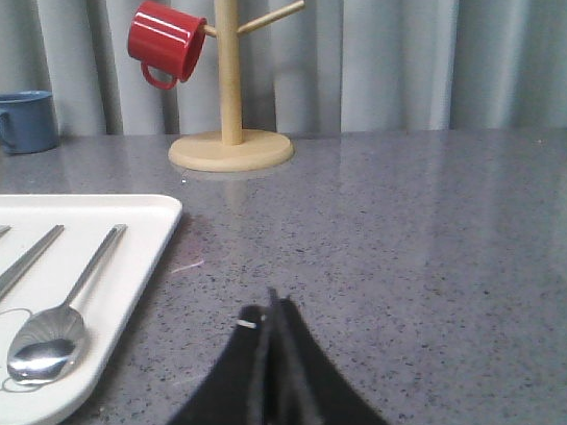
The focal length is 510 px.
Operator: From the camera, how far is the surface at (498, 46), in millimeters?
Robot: 665mm.
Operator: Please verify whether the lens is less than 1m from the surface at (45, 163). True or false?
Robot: True.
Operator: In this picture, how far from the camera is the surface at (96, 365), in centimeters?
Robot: 24.2cm.
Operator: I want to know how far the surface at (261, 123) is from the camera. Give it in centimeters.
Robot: 71.5cm.
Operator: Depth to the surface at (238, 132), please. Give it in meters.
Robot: 0.611m.
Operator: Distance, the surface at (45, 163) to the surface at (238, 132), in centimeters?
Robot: 22.7cm.
